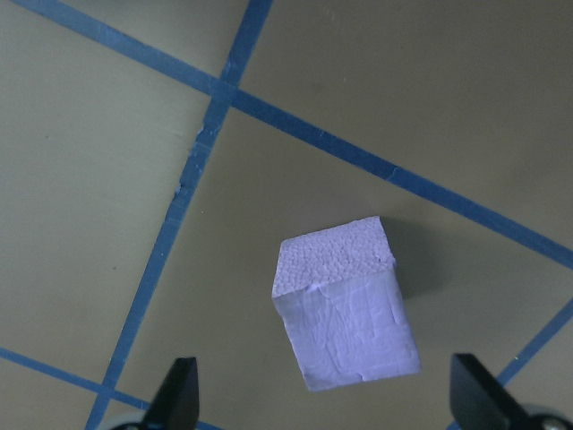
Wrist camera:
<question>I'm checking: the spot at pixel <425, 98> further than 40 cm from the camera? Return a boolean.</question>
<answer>False</answer>
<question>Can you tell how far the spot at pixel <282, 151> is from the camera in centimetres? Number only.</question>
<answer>22.0</answer>
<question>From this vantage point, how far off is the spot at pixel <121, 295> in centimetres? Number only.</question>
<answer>26.6</answer>
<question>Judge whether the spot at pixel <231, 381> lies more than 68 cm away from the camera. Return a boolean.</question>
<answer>False</answer>
